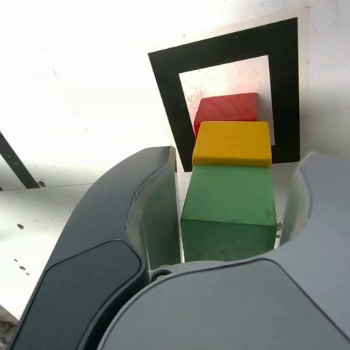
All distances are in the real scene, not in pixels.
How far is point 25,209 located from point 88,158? 139 millimeters
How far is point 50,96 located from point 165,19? 117 millimeters
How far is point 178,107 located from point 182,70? 29 millimeters
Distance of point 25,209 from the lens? 348 millimeters
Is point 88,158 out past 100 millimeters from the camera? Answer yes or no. Yes
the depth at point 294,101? 201 millimeters
